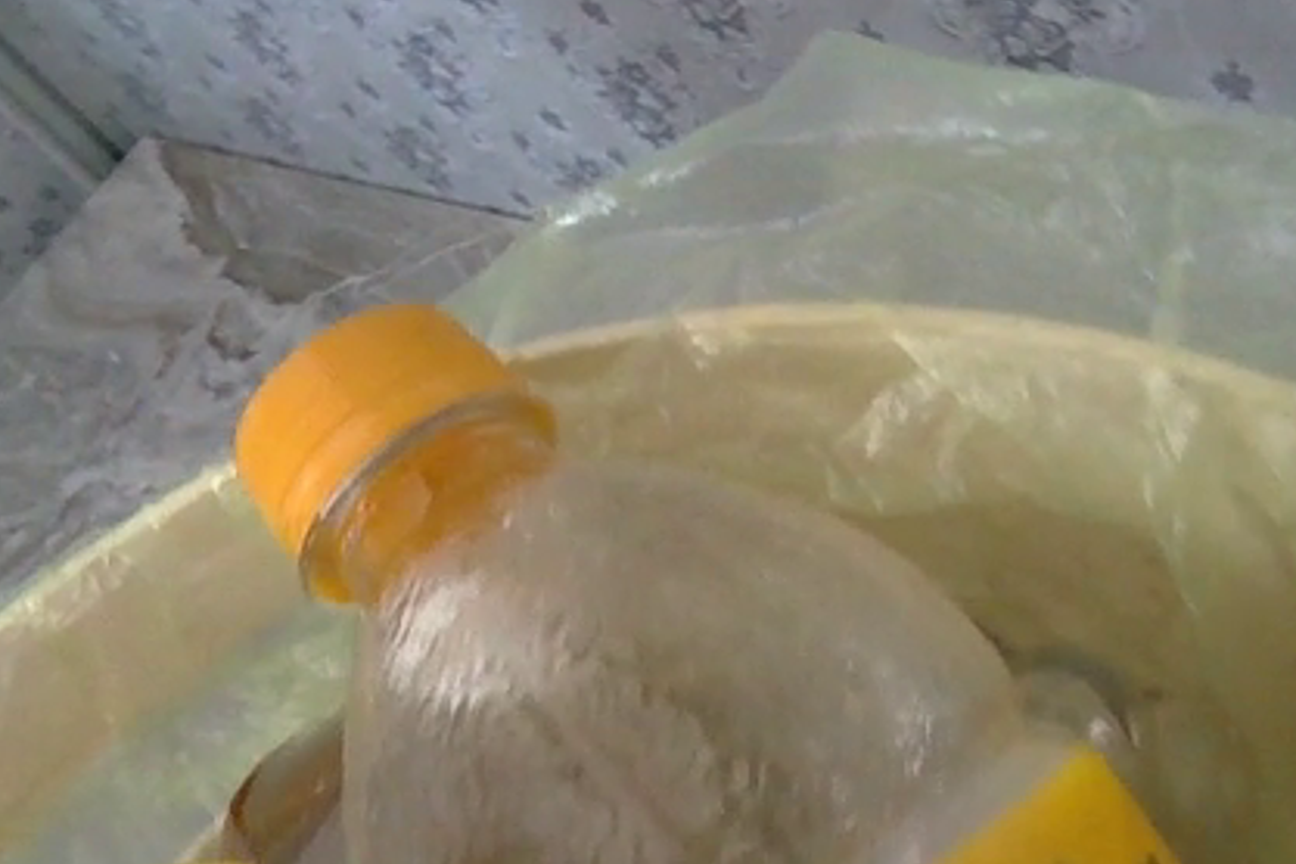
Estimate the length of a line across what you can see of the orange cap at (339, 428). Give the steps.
Actual span ≈ 2.9 cm
Edge pixels: (241, 473), (496, 358)
Span in the image = √((496 − 241)² + (473 − 358)²) = 280 px
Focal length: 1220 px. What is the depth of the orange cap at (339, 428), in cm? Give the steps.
Distance from the camera = focal length × actual span ÷ span in the image = 1220 × 2.9 ÷ 280 = 12.6 cm
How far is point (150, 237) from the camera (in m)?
0.707
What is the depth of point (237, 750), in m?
0.192
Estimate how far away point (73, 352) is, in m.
0.672
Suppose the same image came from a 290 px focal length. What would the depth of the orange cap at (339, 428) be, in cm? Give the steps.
Distance from the camera = focal length × actual span ÷ span in the image = 290 × 2.9 ÷ 280 = 3.0 cm
